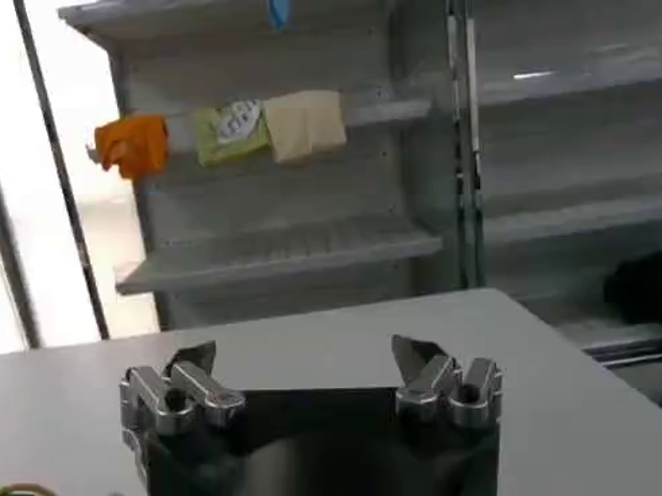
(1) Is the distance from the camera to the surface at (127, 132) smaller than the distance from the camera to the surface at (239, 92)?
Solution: Yes
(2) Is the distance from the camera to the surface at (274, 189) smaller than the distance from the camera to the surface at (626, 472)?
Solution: No
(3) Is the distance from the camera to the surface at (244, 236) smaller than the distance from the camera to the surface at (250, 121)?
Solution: No
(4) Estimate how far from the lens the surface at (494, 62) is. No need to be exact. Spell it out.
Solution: Five feet
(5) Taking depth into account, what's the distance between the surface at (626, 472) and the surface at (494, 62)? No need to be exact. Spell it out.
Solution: Five feet
